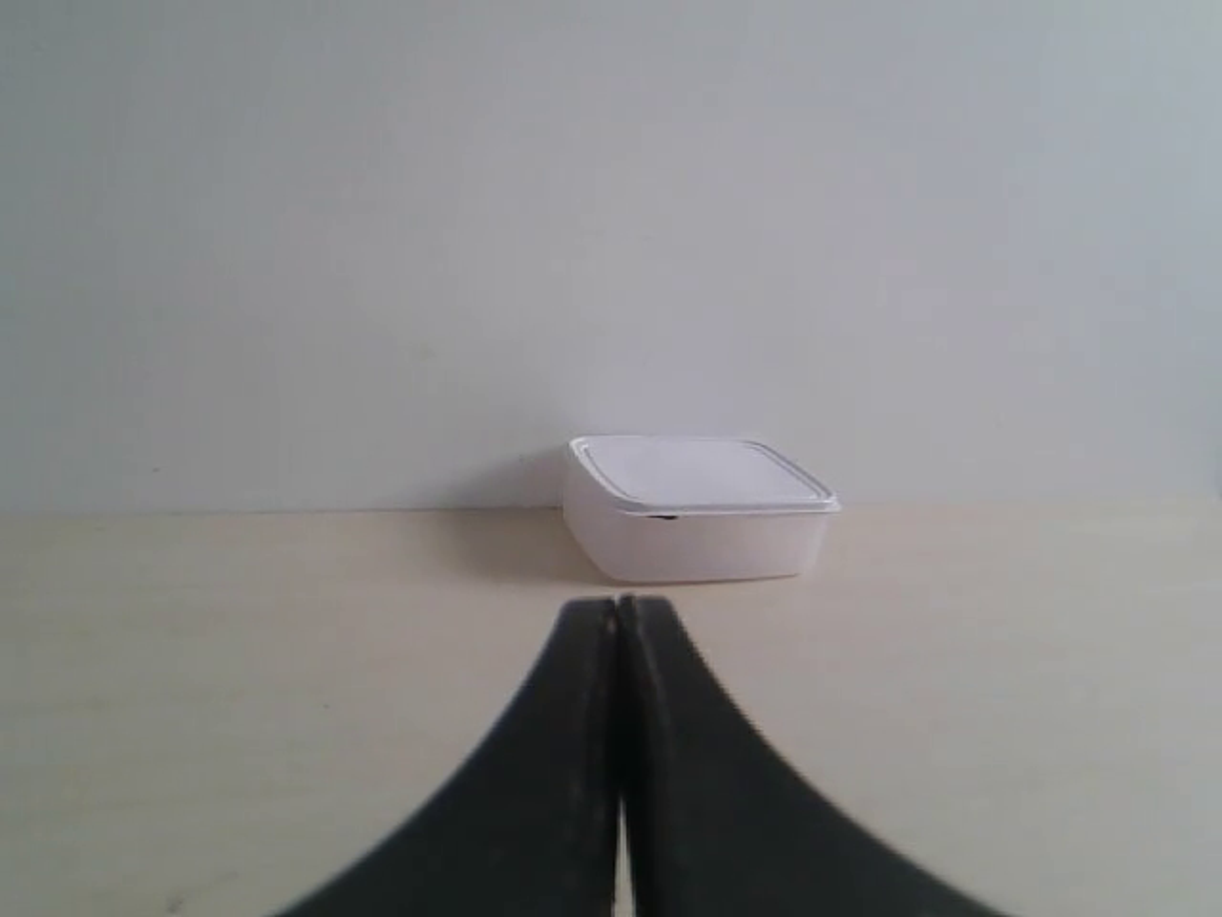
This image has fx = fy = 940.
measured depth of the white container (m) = 0.620
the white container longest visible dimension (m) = 0.198
